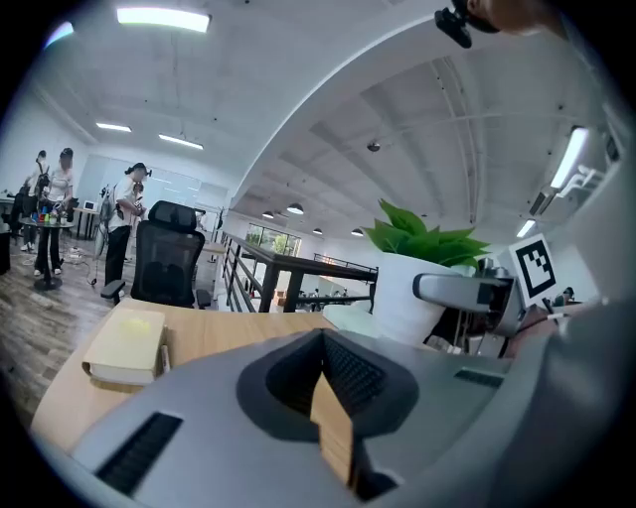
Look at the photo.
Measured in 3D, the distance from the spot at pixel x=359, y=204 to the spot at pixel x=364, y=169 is 209.3 cm.
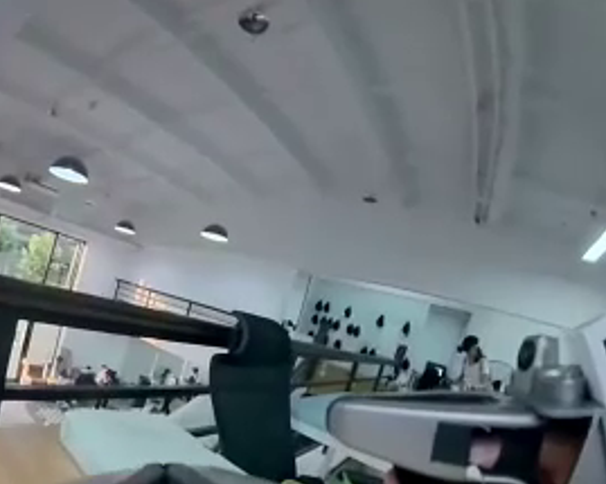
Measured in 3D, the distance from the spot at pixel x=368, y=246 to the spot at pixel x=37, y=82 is 560.5 cm.
